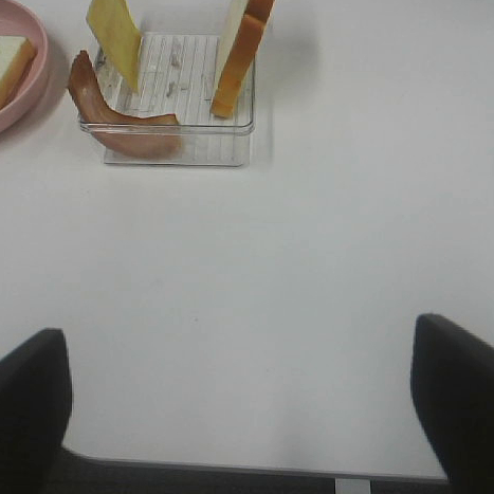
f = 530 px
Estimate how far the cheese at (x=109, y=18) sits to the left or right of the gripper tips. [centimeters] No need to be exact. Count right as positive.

-10

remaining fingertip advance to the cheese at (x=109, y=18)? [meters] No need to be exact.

0.39

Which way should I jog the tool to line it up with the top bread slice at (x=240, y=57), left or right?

right

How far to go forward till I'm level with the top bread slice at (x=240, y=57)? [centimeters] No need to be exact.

33

